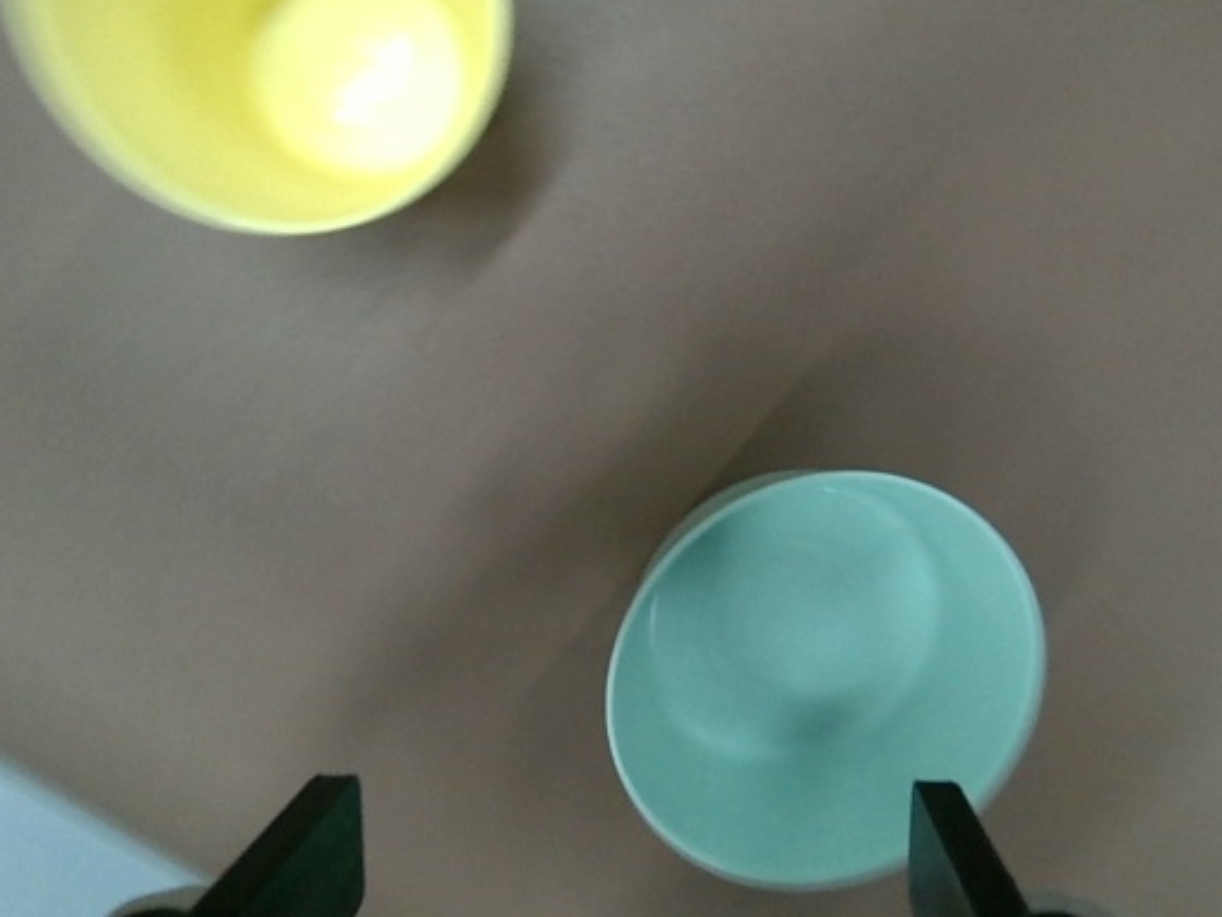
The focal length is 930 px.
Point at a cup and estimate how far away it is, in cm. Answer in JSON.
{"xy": [831, 637], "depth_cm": 27.0}
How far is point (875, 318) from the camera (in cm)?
25.4
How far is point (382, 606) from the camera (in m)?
0.25
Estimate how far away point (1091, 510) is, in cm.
27.8
